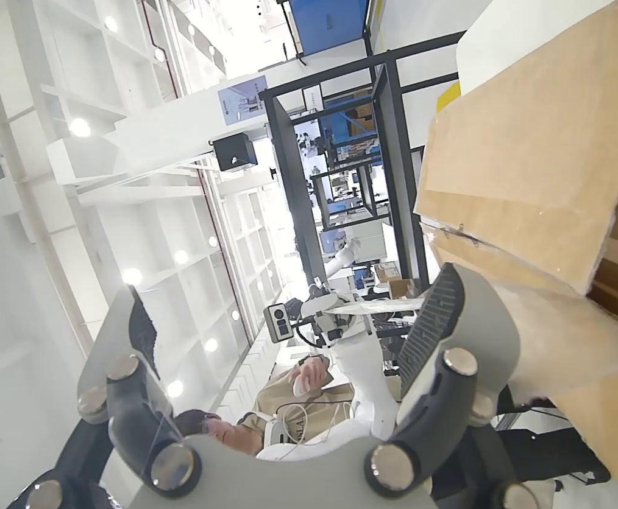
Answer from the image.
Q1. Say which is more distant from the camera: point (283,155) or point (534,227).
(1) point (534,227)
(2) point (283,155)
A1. (2) point (283,155)

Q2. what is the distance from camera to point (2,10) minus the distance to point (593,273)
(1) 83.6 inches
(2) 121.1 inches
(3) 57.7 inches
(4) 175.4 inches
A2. (1) 83.6 inches

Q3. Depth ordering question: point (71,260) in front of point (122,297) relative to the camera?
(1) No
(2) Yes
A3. (1) No

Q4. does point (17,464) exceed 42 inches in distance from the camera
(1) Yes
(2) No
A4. (1) Yes

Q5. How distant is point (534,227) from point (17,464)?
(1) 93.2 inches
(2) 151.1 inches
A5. (2) 151.1 inches

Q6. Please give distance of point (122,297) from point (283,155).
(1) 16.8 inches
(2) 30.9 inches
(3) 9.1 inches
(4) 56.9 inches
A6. (2) 30.9 inches

